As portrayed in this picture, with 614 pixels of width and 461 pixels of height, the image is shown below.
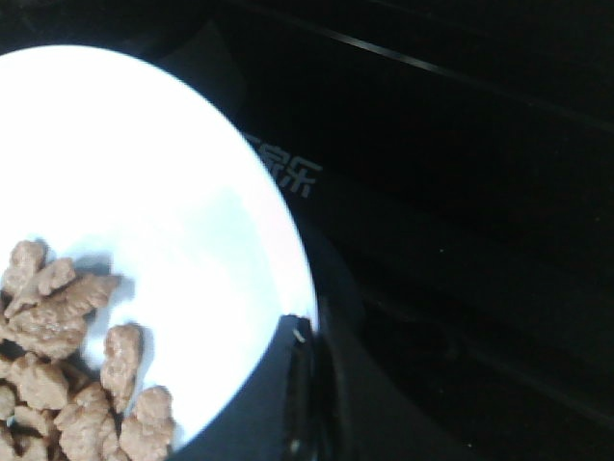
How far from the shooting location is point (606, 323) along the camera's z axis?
0.164 m

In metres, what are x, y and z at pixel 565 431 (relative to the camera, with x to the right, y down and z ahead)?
(0.085, 0.066, 0.159)

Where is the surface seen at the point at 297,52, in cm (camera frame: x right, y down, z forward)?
(-0.4, -7.9, 21.0)

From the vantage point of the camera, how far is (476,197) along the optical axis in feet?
0.597

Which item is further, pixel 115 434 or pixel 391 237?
pixel 391 237

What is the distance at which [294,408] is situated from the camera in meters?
0.075

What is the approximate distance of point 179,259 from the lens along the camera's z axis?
0.146 meters

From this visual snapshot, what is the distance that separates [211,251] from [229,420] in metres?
0.071

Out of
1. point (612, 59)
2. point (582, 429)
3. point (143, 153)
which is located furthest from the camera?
point (612, 59)

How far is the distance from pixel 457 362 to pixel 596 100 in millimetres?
112

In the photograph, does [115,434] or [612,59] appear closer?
[115,434]

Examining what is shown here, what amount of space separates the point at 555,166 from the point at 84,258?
6.72 inches

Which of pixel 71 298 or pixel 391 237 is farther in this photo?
pixel 391 237

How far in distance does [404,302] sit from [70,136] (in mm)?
126

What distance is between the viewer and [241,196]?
12.4 centimetres

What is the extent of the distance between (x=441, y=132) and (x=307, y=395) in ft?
0.456

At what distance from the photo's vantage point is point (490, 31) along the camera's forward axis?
0.195m

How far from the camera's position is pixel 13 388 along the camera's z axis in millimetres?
149

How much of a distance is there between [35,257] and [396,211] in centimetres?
13.0

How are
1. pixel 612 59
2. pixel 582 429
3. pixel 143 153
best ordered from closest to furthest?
1. pixel 143 153
2. pixel 582 429
3. pixel 612 59

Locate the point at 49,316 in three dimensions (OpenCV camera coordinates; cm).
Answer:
(-8.0, 2.7, 15.0)

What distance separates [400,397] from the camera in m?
0.077

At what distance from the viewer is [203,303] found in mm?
142
